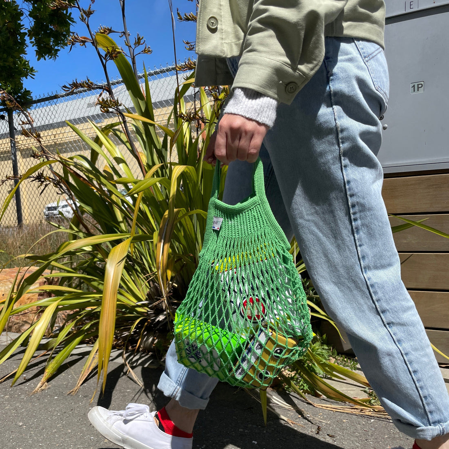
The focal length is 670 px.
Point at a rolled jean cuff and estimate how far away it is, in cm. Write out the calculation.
Location: (181, 394)
Endpoints: (158, 381), (205, 407)
Apparent span = √((205 − 158)² + (407 − 381)²) = 54 px
Actual span ≈ 11.8 cm
Distance from the camera = focal length × actual span / apparent span = 670 × 11.8 / 54 = 146.4 cm
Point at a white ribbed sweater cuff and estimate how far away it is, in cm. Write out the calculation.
Location: (252, 106)
Endpoints: (229, 98), (275, 113)
Apparent span = √((275 − 229)² + (113 − 98)²) = 48 px
Actual span ≈ 8.9 cm
Distance from the camera = focal length × actual span / apparent span = 670 × 8.9 / 48 = 124.2 cm
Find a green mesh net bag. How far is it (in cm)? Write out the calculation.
Location: (242, 295)
Endpoints: (241, 385), (258, 161)
Apparent span = √((258 − 241)² + (385 − 161)²) = 225 px
Actual span ≈ 43.9 cm
Distance from the camera = focal length × actual span / apparent span = 670 × 43.9 / 225 = 130.7 cm
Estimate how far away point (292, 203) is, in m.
1.33
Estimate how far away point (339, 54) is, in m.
1.26
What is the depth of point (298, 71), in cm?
120.9
